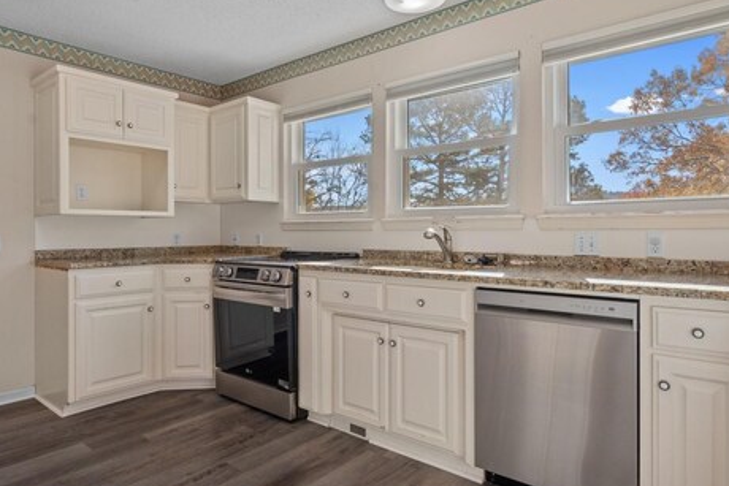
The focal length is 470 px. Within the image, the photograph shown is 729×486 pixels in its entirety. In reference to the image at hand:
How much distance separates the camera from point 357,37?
328 centimetres

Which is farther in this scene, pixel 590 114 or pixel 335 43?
pixel 335 43

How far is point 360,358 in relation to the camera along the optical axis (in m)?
2.55

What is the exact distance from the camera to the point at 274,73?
3.91m

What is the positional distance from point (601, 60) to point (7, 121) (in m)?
3.68

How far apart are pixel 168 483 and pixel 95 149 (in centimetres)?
253

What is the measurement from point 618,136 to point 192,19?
261 cm

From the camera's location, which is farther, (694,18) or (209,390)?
(209,390)

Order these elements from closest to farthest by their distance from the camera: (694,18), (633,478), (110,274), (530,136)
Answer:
1. (633,478)
2. (694,18)
3. (530,136)
4. (110,274)

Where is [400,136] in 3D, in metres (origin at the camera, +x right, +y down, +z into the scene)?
(0.24, -0.72, 3.22)

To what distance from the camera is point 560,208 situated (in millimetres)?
2498

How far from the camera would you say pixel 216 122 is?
12.9 feet

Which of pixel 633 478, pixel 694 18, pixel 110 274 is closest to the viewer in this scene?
pixel 633 478

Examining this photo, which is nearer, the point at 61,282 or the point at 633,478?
the point at 633,478

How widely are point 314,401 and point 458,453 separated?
92cm

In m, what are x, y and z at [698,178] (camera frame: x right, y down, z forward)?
(1.53, -0.30, 2.17)

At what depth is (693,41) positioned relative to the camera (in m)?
2.17

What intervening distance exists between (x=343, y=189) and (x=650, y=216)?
206 centimetres

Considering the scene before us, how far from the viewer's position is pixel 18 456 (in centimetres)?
239

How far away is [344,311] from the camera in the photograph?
2.60 m

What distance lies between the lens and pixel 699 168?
2.16 meters

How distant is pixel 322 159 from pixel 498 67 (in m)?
1.55

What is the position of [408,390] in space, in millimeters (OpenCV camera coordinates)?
(214, 726, 2346)
